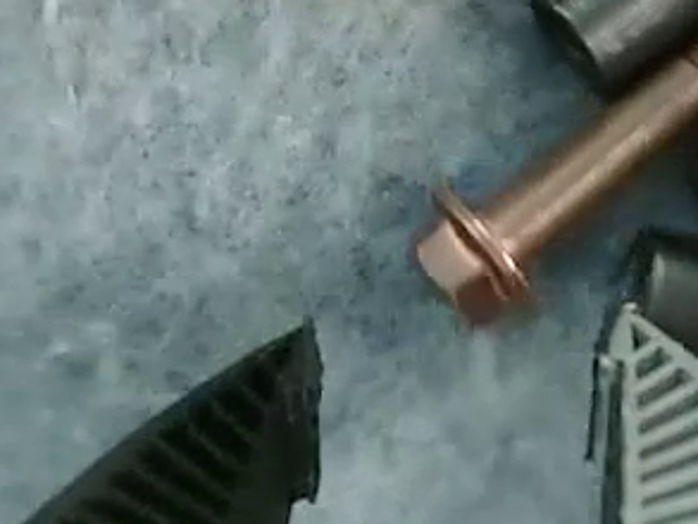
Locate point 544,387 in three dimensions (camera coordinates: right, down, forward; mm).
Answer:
(28, 18, 154)

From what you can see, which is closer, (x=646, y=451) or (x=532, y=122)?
(x=646, y=451)

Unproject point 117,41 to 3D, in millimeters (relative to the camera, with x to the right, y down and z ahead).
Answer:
(-33, -31, 153)

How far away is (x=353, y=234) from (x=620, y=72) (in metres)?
0.04

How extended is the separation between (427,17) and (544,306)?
44 mm

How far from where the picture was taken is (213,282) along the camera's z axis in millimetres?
154

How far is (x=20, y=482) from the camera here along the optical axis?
156mm

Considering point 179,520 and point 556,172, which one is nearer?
point 179,520

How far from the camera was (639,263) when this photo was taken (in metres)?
0.14

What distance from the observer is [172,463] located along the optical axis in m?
0.11

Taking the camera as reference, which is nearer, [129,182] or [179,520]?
[179,520]

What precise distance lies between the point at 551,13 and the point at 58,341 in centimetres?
8.3

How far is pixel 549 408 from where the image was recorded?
0.505 feet

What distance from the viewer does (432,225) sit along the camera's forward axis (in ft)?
0.50

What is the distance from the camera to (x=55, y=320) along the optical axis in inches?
6.09

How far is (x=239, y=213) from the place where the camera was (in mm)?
153
